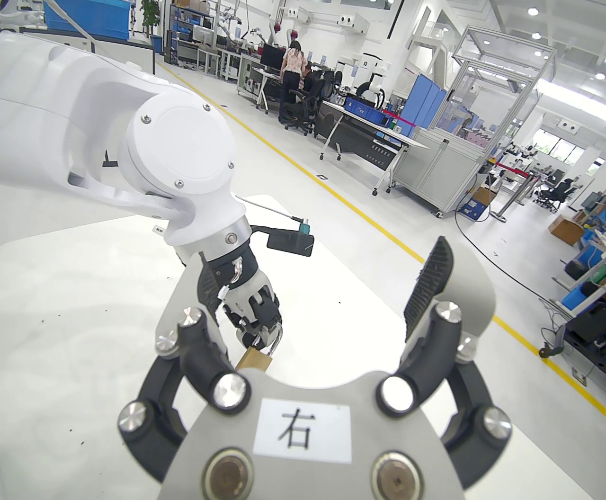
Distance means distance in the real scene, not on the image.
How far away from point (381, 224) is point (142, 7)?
6.17 metres

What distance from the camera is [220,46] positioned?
16.660ft

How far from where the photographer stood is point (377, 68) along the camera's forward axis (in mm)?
3751

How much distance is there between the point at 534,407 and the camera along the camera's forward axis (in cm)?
115.0

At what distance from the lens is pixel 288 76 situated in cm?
406.8

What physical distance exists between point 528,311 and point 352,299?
7.861ft

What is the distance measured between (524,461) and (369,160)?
3.20 metres

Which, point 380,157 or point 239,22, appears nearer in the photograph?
point 380,157

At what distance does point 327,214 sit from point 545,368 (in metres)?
2.02

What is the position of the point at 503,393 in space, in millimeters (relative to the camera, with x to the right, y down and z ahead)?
(1117, 875, 1175)

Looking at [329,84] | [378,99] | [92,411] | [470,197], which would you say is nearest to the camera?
[92,411]

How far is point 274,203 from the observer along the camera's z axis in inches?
26.38

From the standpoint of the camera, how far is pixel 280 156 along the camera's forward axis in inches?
121.67

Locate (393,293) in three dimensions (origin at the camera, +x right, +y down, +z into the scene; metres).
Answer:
(0.631, 0.385, 1.608)

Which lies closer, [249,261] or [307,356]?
[249,261]

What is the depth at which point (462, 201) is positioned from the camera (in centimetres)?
322.1

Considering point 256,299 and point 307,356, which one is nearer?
point 256,299

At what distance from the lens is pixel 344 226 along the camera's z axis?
7.034 feet

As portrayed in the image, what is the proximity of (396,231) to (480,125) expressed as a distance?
1.78 meters

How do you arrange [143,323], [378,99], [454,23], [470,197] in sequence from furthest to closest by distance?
1. [454,23]
2. [378,99]
3. [470,197]
4. [143,323]

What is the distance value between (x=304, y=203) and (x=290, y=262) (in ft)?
5.96

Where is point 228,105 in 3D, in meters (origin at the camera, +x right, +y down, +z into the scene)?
(-1.567, -2.708, 4.448)

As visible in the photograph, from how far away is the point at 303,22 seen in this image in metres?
5.92
